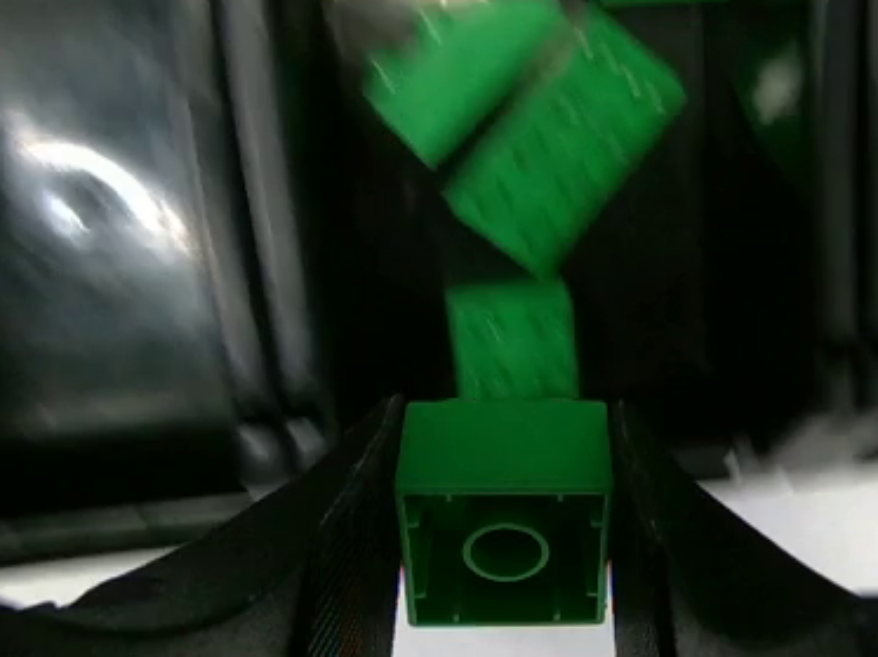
Is it at most 6 centimeters in a straight line from the gripper's fingertips to the green square plastic brick at 511,328?
1) Yes
2) No
2
On the screen, to get to the green lego brick at 500,481, which vertical direction does the green square plastic brick at 511,328 need to take?
1) down
2) up
1
Tell me: is the green square plastic brick at 511,328 closer to or farther from the camera than the green lego brick at 500,481?
1) closer
2) farther
2
